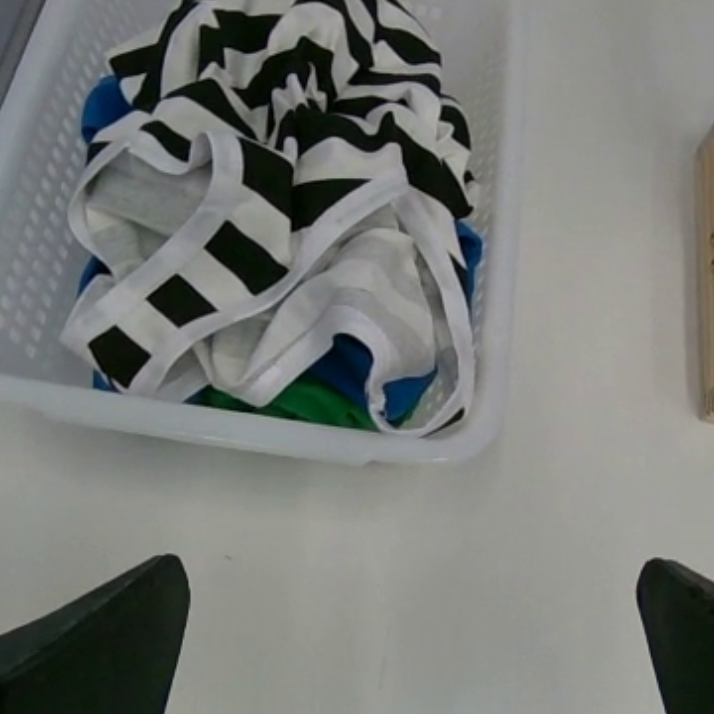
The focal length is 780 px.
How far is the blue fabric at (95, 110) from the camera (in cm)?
43.0
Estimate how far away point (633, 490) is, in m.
0.479
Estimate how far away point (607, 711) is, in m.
0.426
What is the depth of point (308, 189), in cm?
35.2
